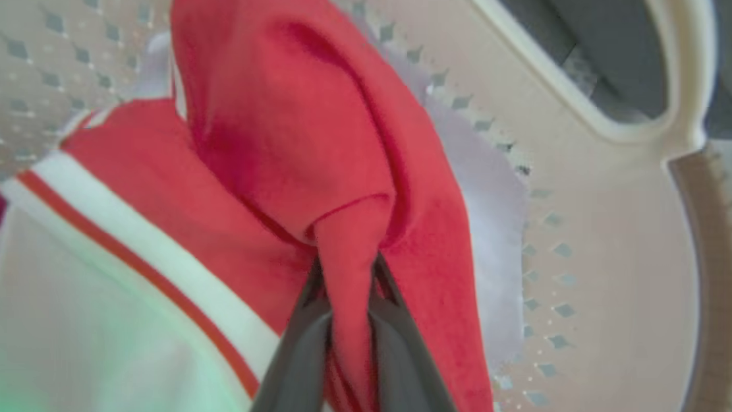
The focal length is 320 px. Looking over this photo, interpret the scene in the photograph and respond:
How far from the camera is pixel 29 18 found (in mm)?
85

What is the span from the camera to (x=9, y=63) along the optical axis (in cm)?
8.5

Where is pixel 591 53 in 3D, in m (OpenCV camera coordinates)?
(0.166, -0.113, 0.250)

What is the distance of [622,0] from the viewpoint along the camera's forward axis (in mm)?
206

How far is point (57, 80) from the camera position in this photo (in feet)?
0.332

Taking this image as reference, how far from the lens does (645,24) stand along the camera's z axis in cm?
20.6

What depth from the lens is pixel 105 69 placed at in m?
0.114

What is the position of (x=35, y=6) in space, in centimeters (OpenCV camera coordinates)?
(-9.4, -5.8, 8.4)

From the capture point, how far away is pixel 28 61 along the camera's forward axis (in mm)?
89

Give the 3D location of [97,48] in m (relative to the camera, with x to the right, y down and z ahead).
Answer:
(-0.095, -0.056, 0.108)

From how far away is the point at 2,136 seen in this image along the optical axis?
93mm

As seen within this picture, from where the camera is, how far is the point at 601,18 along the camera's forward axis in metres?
0.224
